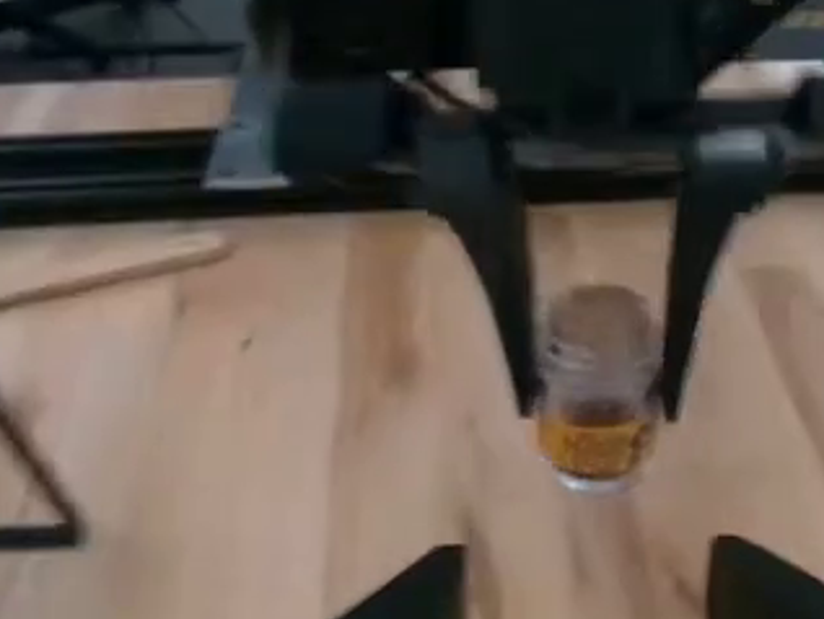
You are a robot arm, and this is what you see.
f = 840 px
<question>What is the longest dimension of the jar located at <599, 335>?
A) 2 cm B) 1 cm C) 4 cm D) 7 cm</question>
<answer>D)</answer>
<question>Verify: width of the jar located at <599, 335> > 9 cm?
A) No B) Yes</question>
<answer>A)</answer>
